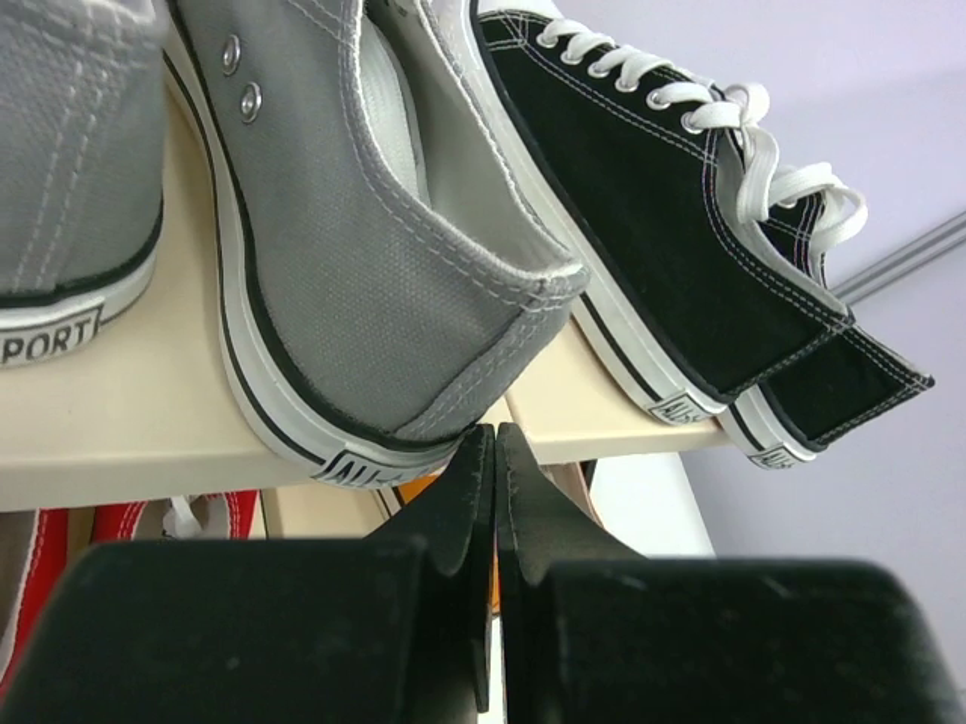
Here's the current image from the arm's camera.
Question: How far the fingers are from the grey shoe seen at x=379, y=257, in m?
Answer: 0.06 meters.

